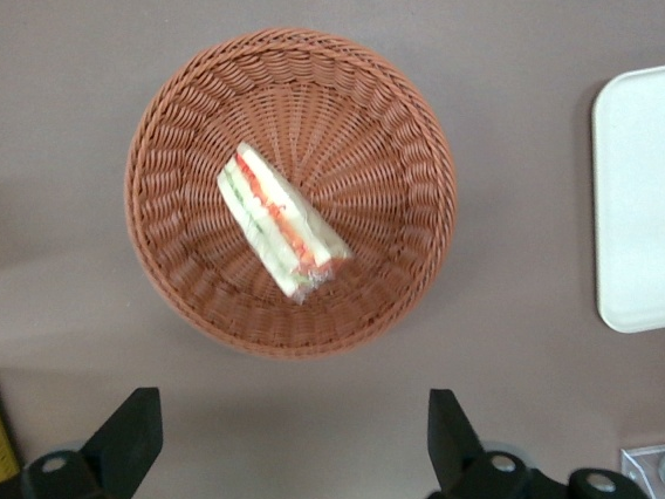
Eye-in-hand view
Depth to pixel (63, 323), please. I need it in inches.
about 19.1 inches
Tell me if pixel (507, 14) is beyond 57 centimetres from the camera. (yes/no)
no
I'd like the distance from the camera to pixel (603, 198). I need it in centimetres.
about 45.6 centimetres
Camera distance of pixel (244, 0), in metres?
about 0.409 metres
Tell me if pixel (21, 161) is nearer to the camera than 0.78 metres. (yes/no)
yes
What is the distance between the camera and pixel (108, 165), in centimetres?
about 44.3 centimetres
